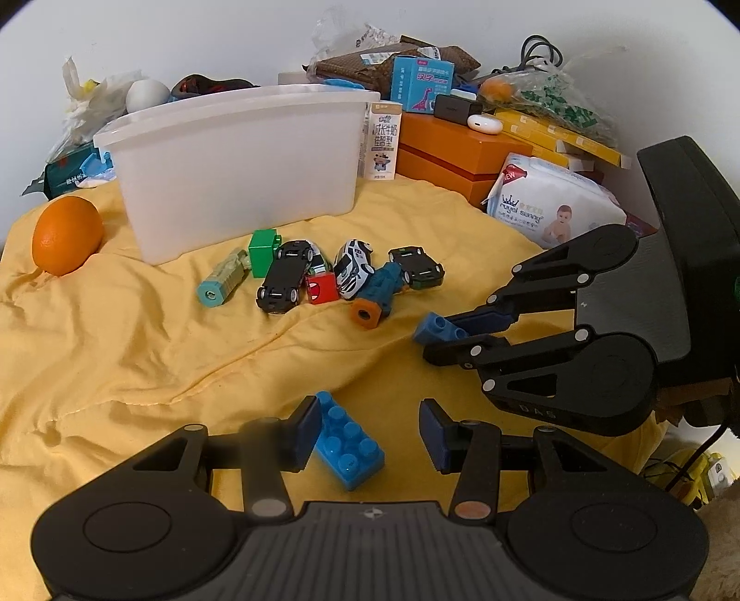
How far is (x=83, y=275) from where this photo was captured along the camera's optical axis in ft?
0.822

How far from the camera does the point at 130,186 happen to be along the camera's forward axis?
0.217 metres

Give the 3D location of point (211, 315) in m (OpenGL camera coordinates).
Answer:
(-0.116, 0.009, -0.235)

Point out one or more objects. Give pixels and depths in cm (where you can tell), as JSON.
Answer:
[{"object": "orange", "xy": [67, 234]}, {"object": "white plastic bin", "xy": [241, 162], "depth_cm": 26.2}, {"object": "red block", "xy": [323, 289], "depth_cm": 24.5}, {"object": "milk carton", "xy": [383, 141], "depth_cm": 42.9}, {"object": "wipes pack", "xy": [555, 208], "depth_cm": 32.6}, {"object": "larger light blue brick", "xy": [349, 446], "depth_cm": 15.6}]

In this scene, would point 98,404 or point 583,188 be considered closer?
point 98,404

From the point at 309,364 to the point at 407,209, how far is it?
23.8cm

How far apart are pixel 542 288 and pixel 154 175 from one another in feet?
0.973

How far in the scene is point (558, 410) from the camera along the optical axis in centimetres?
12.4

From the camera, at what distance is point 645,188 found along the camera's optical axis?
39.1 centimetres

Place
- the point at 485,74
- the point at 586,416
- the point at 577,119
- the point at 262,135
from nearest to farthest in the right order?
the point at 586,416
the point at 262,135
the point at 577,119
the point at 485,74

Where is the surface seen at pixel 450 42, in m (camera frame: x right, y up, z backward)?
(0.186, 0.656, -0.574)

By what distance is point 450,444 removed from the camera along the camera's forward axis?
100 millimetres

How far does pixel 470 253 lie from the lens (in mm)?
312

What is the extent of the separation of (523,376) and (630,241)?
0.321 feet

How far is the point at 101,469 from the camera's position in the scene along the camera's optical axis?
0.427 ft

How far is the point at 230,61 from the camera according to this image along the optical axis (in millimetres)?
553

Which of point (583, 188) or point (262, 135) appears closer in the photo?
point (262, 135)

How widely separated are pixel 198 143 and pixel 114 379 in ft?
0.631
